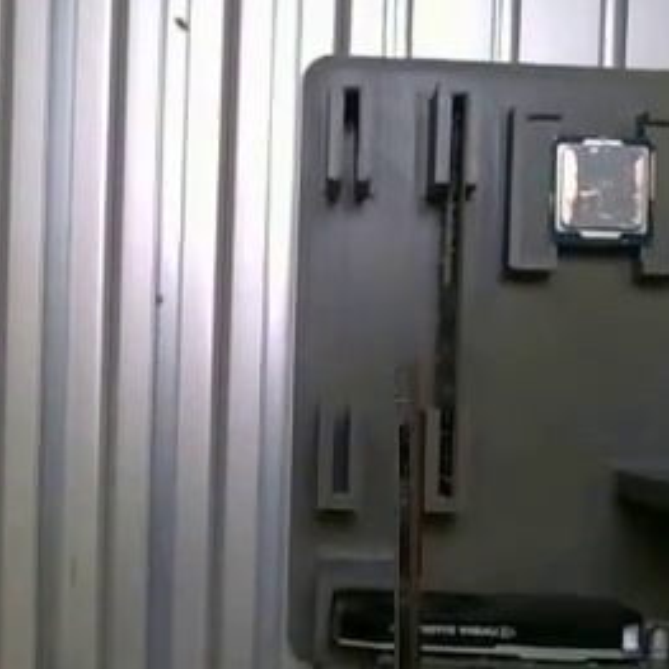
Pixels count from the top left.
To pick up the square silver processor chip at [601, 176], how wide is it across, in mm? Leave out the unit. 34
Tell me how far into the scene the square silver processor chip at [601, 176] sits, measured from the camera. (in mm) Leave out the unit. 343
